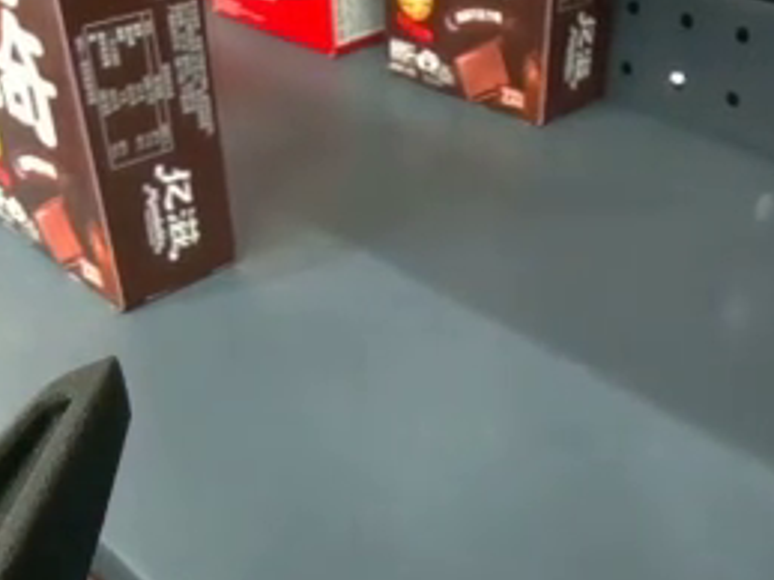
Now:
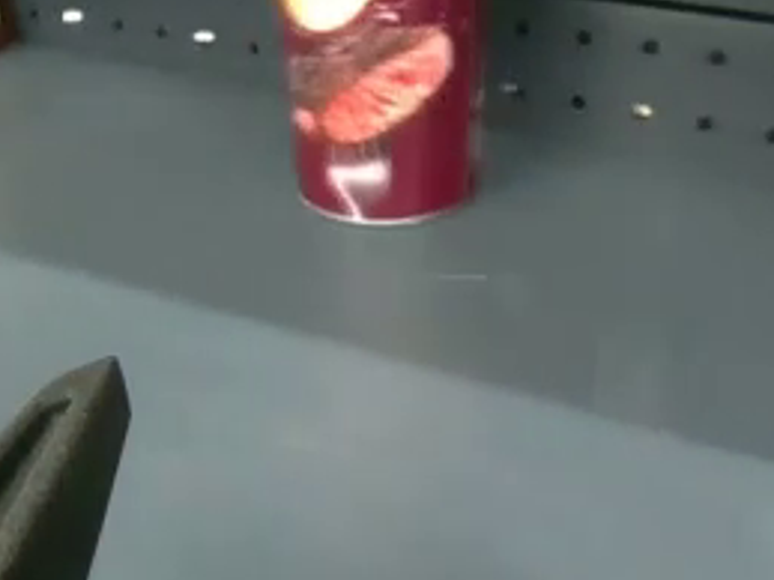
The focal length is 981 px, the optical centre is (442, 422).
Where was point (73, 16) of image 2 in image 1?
[676, 79]
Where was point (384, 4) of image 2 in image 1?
out of view
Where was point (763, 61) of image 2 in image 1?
out of view
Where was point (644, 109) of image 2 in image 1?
out of view
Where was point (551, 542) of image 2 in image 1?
out of view
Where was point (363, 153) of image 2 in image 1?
out of view
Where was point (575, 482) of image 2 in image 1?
out of view
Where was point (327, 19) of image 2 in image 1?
out of view
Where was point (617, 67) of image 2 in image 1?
out of view
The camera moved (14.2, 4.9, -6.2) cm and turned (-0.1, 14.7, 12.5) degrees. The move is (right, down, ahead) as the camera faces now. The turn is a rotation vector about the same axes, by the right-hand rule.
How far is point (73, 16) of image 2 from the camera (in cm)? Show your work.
Match in image 1: (676, 79)
Lens distortion: small
Without the rotation = (676, 79) rotated by (0.1, -14.7, -12.5) degrees = (344, 69)
Parallax in x = 344 - 73 = 271 px
Pixels from centre = 344 - 442 = -98 px
Depth = (focal length × move right - pixels from centre × move ahead) / parallax = (981 × 14.2 - (-98) × (-6.2)) / 271 = (13930.2 - 607.6) / 271 = 13322.6 / 271 = 49.2 cm
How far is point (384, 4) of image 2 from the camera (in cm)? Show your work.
Match in image 1: out of view, so can't triangulate
Depth ≈ 30.7 cm
